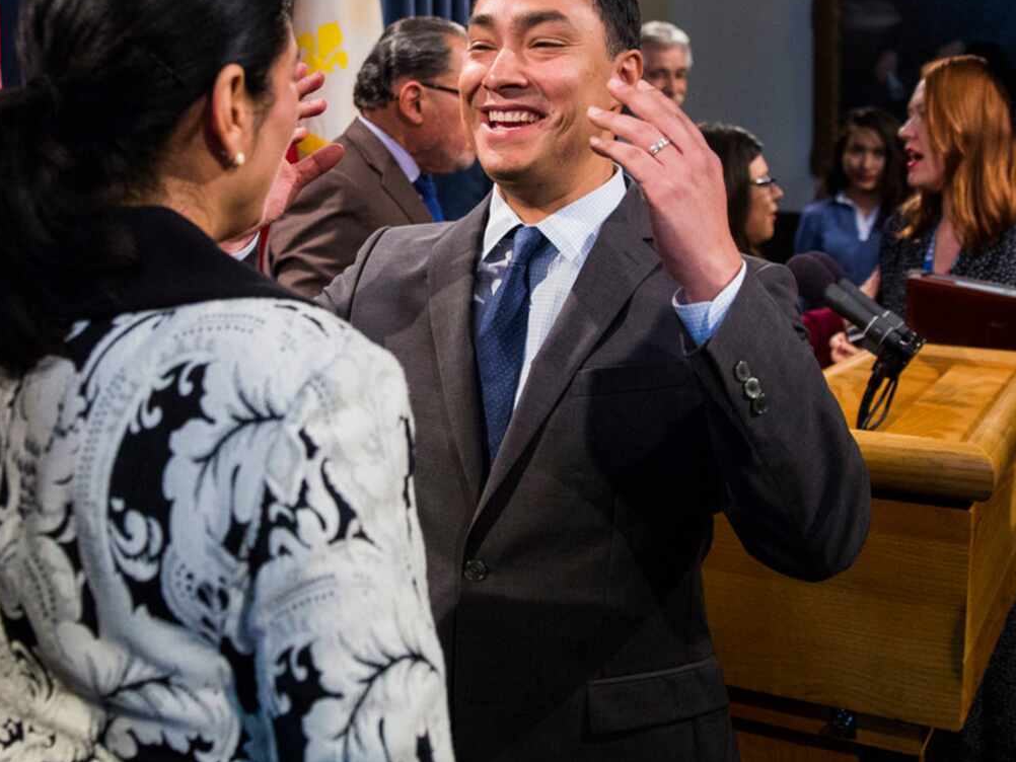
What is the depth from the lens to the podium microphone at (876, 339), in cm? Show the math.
Edges: (842, 278), (878, 427)
Physical size parallel to the image plane ≈ 22.9 cm
Apparent size = √((878 − 842)² + (427 − 278)²) = 153 px
Focal length ≈ 1310 px
Depth = focal length × physical size / apparent size = 1310 × 22.9 / 153 = 196.1 cm
